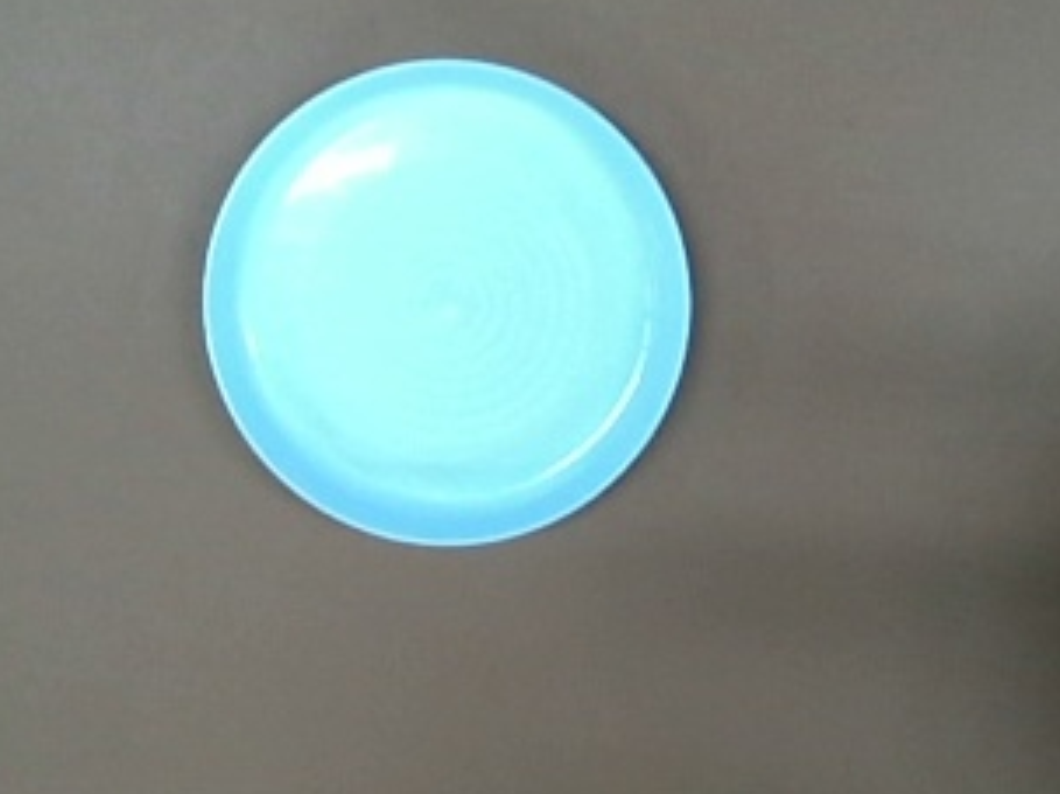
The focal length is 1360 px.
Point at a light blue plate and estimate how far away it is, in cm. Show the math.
Pixel: (449, 295)
Opposite edges: (204, 302), (690, 302)
Apparent size = 690 - 204 = 486 px
Actual size ≈ 18.6 cm
Distance = focal length × actual size / apparent size = 1360 × 18.6 / 486 = 52.0 cm
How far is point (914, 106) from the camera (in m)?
0.53
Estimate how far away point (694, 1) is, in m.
0.53
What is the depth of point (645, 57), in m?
0.53
